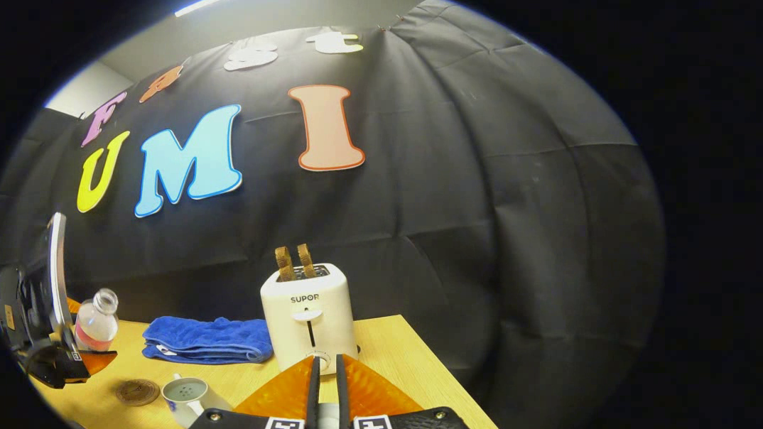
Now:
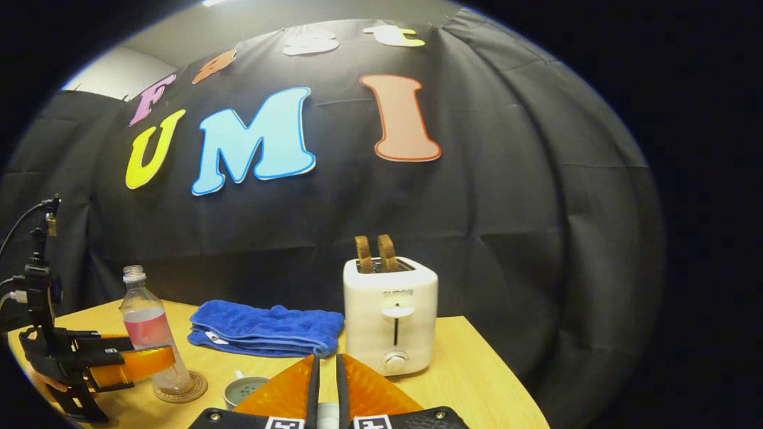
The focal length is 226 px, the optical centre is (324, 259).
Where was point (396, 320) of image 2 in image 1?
[309, 323]
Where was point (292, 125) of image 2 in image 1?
[222, 144]
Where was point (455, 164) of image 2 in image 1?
[379, 167]
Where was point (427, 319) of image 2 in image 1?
[339, 320]
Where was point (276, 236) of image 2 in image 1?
[210, 251]
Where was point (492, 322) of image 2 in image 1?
[431, 317]
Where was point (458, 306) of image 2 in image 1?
[395, 305]
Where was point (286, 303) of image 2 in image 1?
[228, 315]
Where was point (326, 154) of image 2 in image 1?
[253, 170]
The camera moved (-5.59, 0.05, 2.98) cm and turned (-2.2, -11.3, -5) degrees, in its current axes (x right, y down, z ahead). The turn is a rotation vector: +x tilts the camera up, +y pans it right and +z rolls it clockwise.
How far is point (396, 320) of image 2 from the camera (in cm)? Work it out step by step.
Match in image 1: (309, 323)
Lens distortion: too large to triangulate
Depth by eye ≈ 25.0 cm
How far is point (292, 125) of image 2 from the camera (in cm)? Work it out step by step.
Match in image 1: (222, 144)
Lens distortion: too large to triangulate
Depth by eye ≈ 45.2 cm
